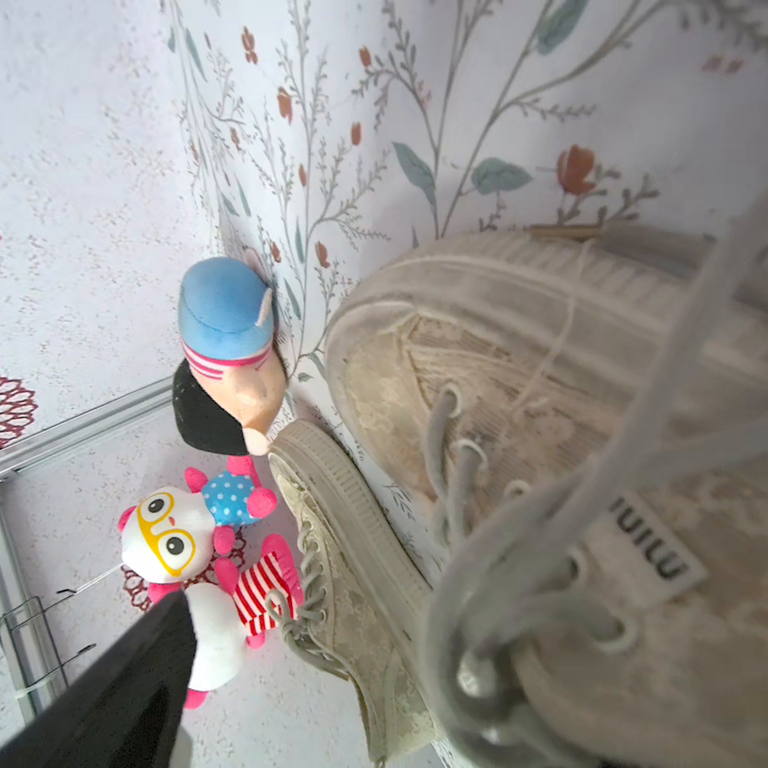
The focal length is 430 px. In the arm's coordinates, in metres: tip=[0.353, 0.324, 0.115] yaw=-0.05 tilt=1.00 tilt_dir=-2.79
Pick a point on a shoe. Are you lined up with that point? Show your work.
Shoe: pixel (353, 633)
Where the gripper would land, going straight down: (630, 419)
Gap right in the image ≈ -0.058 m
Gap up in the image ≈ -0.233 m
Image right, in the arm's axes = (cos(yaw), sin(yaw)) = (cos(-0.05), sin(-0.05)) = (0.999, -0.050)
Image up, in the arm's axes = (-sin(yaw), cos(yaw)) = (0.050, 0.999)
Move = gap right · image right + gap up · image up = -0.058 · (0.999, -0.050) + (-0.233) · (0.050, 0.999) = (-0.070, -0.230) m
Goal = tip + move = (0.353, 0.324) + (-0.070, -0.230) = (0.283, 0.094) m
Distance to move = √((-0.070)² + (-0.230)²) = 0.240 m
Lined up (within 0.02 m)? 0.240 ≥ 0.02, so no
